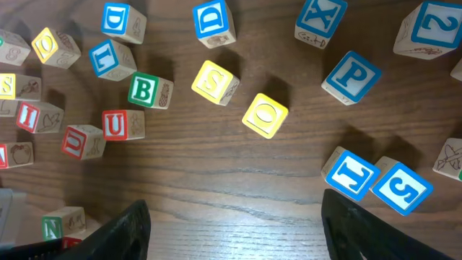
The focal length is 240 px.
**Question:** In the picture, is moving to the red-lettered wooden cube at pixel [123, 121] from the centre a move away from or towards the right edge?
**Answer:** away from

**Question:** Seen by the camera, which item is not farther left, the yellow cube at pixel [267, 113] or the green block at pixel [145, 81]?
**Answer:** the yellow cube

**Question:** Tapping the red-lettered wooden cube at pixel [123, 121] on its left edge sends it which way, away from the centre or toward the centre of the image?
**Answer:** toward the centre

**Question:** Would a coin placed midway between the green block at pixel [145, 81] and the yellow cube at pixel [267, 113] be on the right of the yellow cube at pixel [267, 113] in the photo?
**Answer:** no

